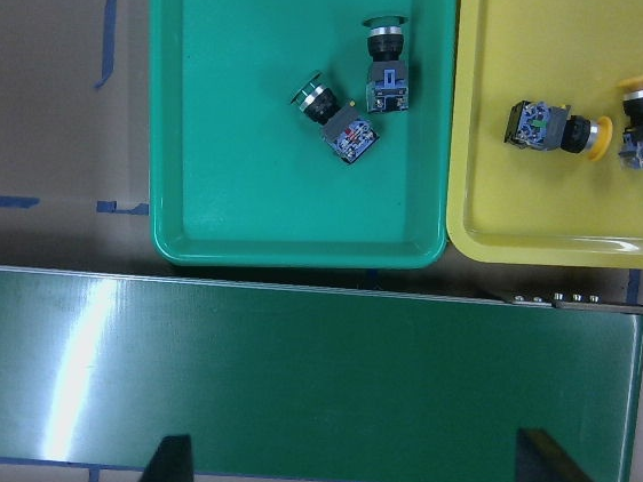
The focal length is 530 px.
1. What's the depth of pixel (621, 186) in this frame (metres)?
0.479 m
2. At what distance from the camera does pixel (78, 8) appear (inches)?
18.1 in
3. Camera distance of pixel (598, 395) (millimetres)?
418 mm
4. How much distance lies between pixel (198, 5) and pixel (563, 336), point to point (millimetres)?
405 mm
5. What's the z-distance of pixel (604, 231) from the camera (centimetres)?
48.1 cm
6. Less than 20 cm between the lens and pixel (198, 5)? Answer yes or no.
no
